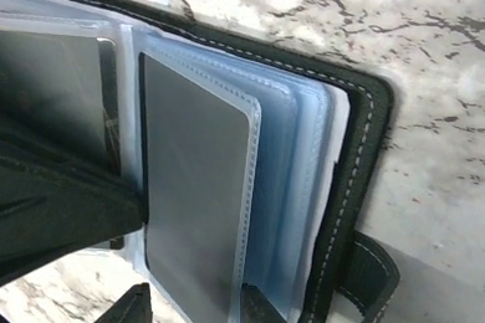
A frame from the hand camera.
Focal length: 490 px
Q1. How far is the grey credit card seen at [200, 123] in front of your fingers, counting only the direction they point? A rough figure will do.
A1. About 1 inch.

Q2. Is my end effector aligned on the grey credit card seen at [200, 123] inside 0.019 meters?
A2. No.

